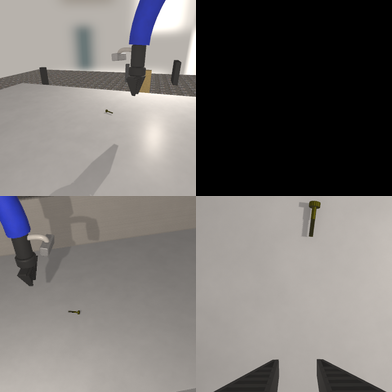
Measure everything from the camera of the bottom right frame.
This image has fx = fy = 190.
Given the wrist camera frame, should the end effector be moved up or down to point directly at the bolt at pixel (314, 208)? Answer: Up
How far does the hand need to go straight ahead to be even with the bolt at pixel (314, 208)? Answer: ~9.4 cm
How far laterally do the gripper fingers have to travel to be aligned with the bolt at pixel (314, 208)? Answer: Right: 1.8 cm
